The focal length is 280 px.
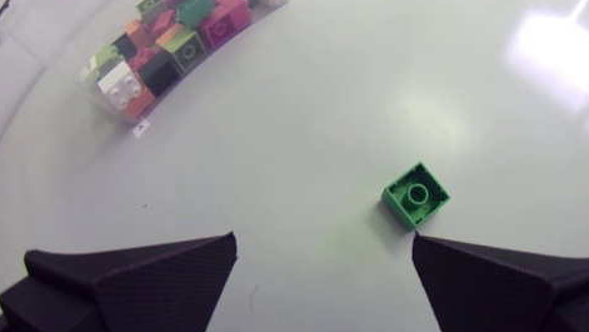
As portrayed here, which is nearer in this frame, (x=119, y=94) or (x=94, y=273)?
(x=94, y=273)

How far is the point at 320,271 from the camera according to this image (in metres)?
0.176

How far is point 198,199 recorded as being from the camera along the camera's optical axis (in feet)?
0.685

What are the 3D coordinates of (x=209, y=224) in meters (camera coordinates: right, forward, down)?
(-0.063, 0.200, 0.043)

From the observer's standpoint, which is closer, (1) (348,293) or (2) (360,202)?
(1) (348,293)

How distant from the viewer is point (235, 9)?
246 millimetres

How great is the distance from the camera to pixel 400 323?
0.153 metres

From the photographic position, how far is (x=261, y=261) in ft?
0.604

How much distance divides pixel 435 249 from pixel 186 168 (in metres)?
0.195

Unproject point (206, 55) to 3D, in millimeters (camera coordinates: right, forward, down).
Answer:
(-91, 265, -111)

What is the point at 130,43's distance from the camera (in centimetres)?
19.5

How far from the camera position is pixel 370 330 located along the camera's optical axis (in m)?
0.155

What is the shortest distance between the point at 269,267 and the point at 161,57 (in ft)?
0.648

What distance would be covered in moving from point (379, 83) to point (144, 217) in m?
0.226

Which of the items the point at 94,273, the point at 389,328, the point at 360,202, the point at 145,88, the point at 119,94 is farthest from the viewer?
the point at 145,88

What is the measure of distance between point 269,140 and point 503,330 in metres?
0.195

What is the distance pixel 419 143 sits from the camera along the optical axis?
0.198 meters

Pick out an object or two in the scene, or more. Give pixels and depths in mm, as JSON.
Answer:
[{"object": "lone green brick", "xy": [413, 198], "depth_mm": 173}]
